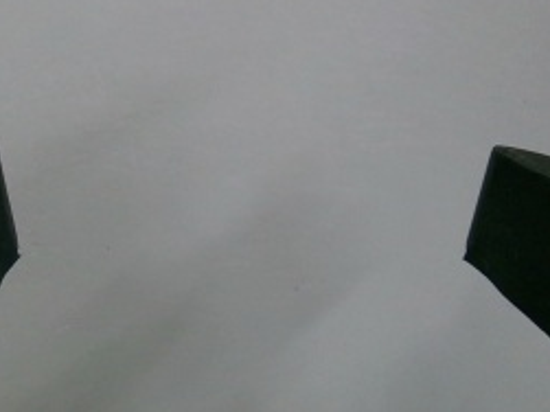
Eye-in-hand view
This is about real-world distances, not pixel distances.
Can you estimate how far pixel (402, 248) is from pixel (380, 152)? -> 4.1 centimetres.
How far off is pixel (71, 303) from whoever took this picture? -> 14.3 centimetres.
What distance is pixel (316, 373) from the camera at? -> 15.1 centimetres.
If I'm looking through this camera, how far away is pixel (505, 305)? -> 17.7 centimetres.
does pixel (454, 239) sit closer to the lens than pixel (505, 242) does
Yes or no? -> No.
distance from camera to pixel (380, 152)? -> 19.7 centimetres.
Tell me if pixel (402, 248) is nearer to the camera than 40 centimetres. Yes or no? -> Yes.
